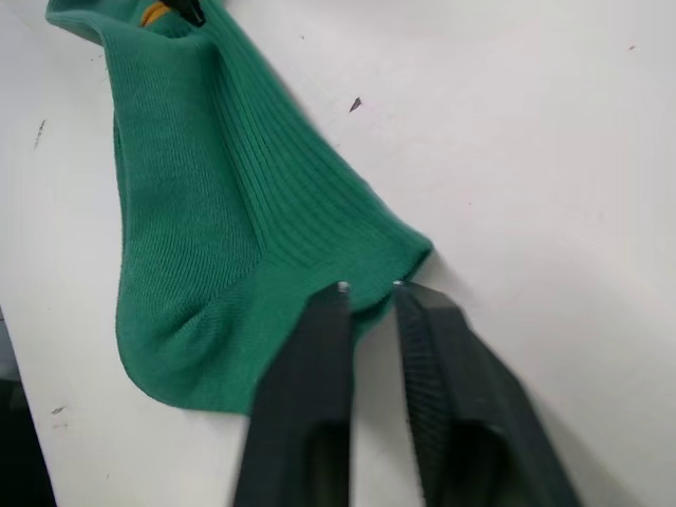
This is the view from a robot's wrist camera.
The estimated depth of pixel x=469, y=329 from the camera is 7.4 cm.
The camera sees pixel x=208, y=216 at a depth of 14.3 cm.
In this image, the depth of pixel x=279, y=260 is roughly 13.7 cm.
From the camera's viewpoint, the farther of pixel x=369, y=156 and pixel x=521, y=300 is pixel x=369, y=156.
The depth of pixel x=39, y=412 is 16.3 cm.
